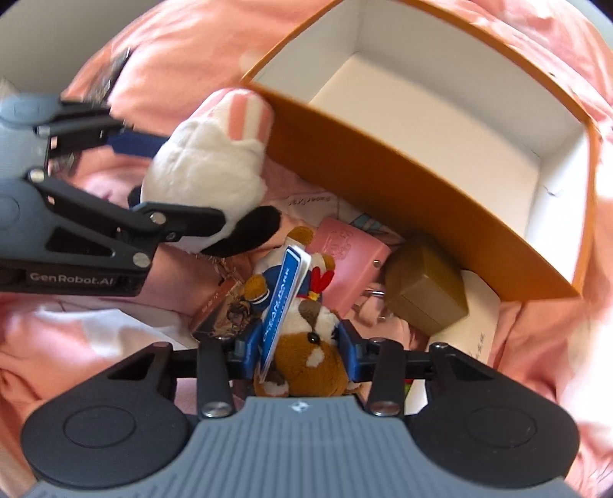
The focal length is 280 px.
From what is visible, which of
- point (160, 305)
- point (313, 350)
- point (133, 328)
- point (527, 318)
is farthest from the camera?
point (527, 318)

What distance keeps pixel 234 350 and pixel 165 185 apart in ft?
0.320

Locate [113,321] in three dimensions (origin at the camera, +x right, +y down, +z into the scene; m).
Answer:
(-0.122, 0.042, 0.155)

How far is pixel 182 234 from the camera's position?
0.441 ft

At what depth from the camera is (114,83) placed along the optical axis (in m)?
0.223

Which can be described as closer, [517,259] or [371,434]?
[371,434]

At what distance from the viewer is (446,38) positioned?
0.216m

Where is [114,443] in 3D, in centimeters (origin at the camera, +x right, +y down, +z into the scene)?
(-3.7, 3.6, 3.8)

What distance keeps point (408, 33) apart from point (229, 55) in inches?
8.03

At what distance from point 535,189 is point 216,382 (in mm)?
390

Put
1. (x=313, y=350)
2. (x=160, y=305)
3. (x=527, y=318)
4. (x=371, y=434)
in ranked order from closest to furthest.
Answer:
(x=371, y=434) < (x=313, y=350) < (x=160, y=305) < (x=527, y=318)

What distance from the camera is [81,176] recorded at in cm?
19.0

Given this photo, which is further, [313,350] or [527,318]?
[527,318]

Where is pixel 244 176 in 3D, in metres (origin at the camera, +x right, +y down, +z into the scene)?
(-0.031, -0.044, 0.149)

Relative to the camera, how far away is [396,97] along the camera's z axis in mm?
304

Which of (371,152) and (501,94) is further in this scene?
(501,94)

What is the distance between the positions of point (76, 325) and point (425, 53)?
0.434 m

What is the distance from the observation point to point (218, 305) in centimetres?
21.5

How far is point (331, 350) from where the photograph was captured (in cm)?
12.9

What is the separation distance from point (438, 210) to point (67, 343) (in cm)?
27.6

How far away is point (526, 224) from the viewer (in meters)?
0.260

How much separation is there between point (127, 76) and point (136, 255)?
0.253 metres

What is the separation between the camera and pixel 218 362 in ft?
0.257
